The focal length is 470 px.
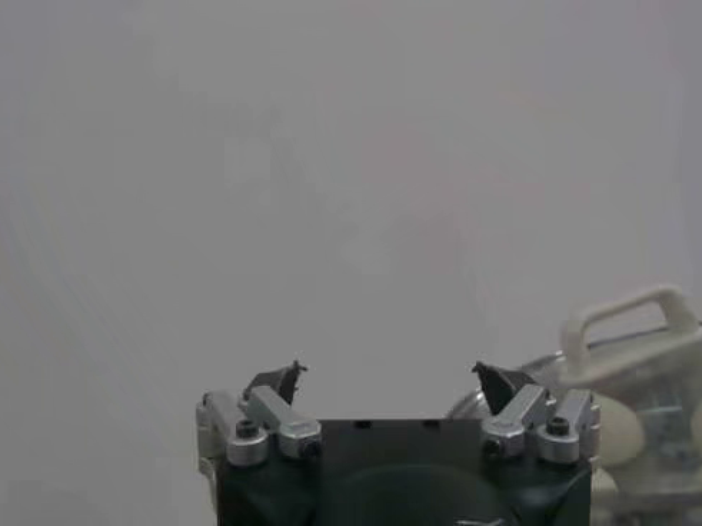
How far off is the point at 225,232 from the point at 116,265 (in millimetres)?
152

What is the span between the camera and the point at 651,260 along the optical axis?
63.4 centimetres

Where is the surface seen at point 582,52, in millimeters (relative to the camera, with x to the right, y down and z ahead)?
(312, -283, 620)

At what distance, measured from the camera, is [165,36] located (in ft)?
2.035

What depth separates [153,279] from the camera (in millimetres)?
636

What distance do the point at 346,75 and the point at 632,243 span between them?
17.80 inches

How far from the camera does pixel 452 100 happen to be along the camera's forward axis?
2.052 feet

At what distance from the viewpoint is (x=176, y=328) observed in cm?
63.9

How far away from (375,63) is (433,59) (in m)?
0.078

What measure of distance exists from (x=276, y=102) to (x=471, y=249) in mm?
326

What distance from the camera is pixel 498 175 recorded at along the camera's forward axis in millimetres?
630

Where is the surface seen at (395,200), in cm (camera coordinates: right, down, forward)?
(6.0, -8.3, 63.2)

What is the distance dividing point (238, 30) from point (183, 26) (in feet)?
0.230

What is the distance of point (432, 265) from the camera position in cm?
63.6

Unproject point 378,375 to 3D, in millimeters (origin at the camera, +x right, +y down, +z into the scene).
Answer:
(37, 153, 642)

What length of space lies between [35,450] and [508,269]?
2.257 ft

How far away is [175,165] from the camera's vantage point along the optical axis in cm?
63.2

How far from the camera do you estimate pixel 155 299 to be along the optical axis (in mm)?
637
